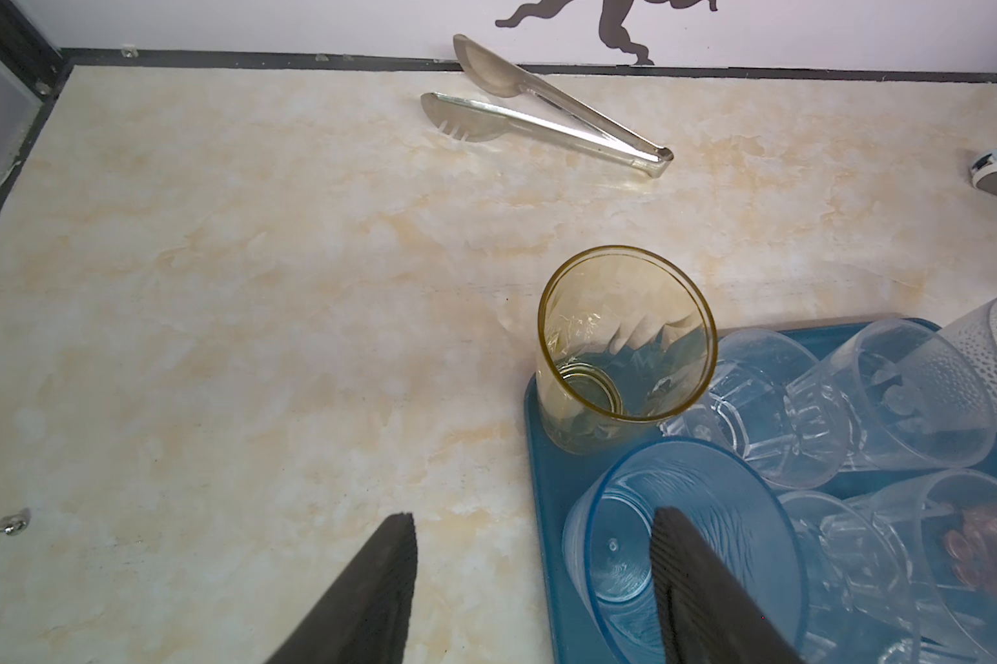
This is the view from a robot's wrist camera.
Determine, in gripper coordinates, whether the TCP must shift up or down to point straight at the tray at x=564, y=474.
Down.
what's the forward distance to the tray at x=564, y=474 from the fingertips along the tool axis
15.0 centimetres.
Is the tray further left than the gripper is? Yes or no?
no
